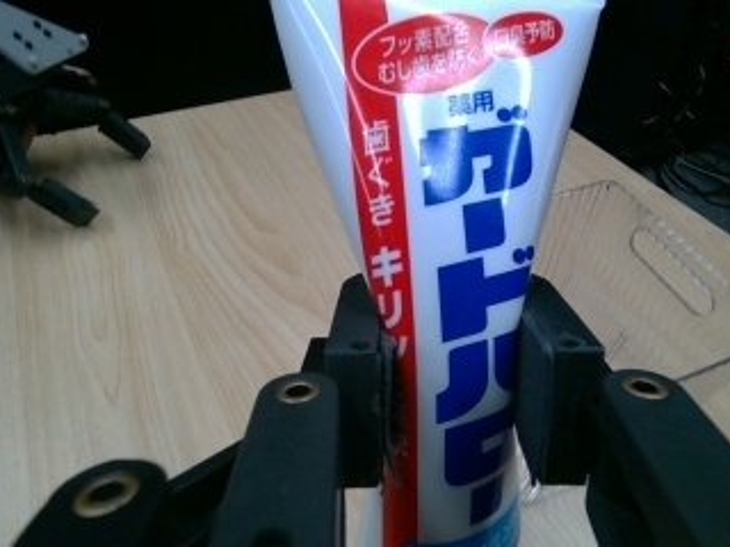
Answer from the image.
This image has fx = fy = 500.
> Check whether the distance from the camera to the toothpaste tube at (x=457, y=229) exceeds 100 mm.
Nope.
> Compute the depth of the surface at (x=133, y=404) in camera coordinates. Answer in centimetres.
It's roughly 28.8 cm from the lens.
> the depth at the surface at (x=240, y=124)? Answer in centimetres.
I'd say 50.9 cm.
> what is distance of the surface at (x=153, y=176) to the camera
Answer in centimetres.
About 44.2 cm.
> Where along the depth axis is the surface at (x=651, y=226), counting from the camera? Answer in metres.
That's 0.235 m.
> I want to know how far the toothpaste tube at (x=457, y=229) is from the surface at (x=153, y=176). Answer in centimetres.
Just about 42.2 cm.
